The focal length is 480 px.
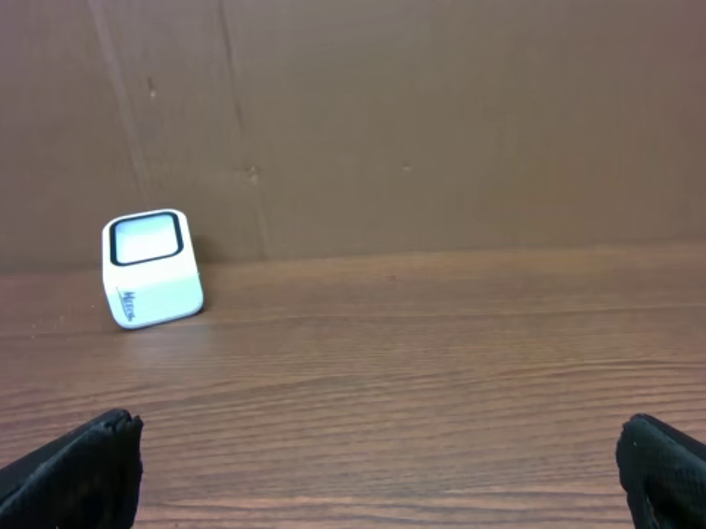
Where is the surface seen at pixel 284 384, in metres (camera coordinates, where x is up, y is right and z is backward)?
(-0.101, -0.057, -0.410)

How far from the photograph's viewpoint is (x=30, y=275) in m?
0.68

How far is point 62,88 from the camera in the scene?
1.924 ft

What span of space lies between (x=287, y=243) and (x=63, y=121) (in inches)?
11.96

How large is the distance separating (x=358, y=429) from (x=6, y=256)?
0.61 m

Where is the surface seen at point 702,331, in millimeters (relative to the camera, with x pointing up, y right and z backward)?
(-62, 324, -415)

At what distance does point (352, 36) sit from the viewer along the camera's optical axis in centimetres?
53.3

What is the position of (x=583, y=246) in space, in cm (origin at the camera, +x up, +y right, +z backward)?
(2.4, 30.5, -60.7)

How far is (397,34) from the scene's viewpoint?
52.8cm

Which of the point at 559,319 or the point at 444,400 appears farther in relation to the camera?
the point at 559,319

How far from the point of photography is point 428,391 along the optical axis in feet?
1.25

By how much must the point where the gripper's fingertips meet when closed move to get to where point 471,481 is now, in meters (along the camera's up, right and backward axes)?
(-0.105, 0.069, -0.206)

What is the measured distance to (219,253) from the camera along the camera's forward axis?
666 millimetres

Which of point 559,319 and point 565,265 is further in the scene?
point 565,265

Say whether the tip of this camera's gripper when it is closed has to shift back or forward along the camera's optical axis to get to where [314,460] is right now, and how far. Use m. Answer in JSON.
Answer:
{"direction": "forward", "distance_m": 0.237}

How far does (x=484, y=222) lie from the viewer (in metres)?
0.62

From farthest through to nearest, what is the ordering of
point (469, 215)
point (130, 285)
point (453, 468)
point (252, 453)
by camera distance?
point (469, 215) → point (130, 285) → point (252, 453) → point (453, 468)

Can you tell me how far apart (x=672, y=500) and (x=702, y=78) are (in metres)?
0.62

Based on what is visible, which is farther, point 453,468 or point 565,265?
point 565,265

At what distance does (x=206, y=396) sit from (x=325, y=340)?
11.8 cm

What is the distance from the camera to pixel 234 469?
0.33 meters

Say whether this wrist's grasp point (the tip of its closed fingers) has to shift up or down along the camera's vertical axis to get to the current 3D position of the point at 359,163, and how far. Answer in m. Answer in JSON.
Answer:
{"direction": "up", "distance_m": 0.160}

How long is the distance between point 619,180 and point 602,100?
0.344 ft

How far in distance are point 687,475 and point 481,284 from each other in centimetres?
48.0

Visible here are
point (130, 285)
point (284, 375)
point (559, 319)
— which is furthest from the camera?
point (130, 285)

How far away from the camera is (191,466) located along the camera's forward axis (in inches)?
13.34

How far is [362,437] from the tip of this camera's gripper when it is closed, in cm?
26.7
